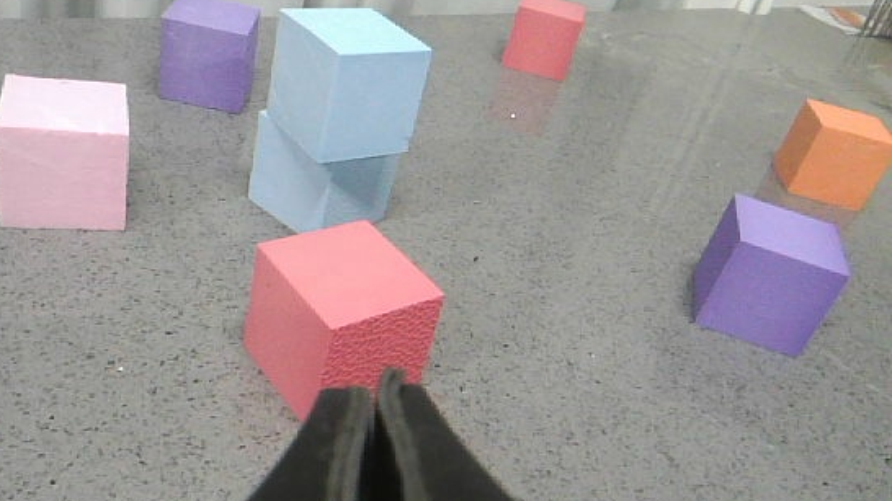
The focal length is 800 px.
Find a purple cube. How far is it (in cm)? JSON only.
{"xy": [770, 276], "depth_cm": 44.5}
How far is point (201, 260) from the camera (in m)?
0.429
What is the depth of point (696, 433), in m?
0.394
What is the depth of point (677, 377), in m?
0.426
